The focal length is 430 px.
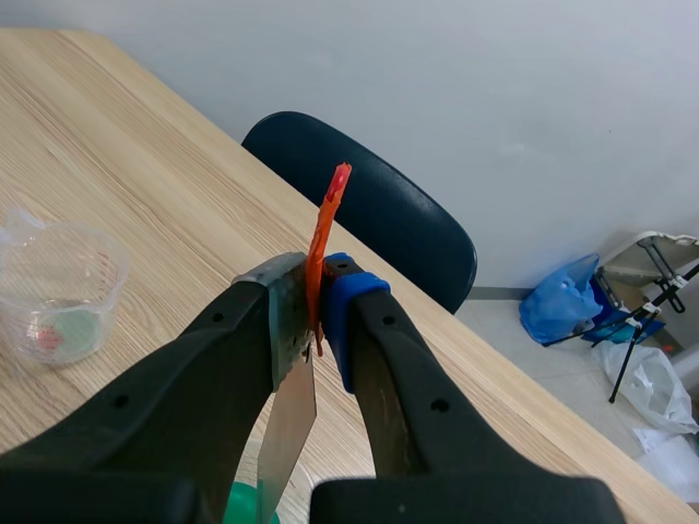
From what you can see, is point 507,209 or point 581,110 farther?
point 507,209

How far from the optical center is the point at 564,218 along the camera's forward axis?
1599 mm

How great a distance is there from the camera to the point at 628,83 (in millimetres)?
1196

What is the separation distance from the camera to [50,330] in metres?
0.309

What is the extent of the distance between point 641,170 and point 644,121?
239 millimetres

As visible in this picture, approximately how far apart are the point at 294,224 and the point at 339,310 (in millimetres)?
514

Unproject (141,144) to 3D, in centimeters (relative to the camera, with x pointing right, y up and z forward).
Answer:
(-30.2, 16.2, 59.8)

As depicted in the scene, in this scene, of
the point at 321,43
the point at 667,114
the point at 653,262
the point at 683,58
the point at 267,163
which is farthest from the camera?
the point at 653,262

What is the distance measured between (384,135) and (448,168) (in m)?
0.250

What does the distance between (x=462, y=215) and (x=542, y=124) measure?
36.6cm

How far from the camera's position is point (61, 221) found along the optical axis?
0.455 m

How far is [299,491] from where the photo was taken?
356 millimetres

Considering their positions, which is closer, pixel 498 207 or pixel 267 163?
pixel 267 163

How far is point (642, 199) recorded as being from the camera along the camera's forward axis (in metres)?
1.630

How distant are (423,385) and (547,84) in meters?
1.269

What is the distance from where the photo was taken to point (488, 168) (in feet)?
4.269

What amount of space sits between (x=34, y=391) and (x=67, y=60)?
582 mm

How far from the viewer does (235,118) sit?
0.964 m

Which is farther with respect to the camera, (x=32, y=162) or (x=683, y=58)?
(x=683, y=58)

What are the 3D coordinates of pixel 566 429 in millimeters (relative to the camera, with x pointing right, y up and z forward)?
(264, -214, 532)

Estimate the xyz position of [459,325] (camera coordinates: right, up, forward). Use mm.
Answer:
(142, -92, 591)

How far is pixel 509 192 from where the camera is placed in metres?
1.411

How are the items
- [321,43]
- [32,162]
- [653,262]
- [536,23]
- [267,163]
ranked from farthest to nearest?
[653,262], [536,23], [321,43], [267,163], [32,162]
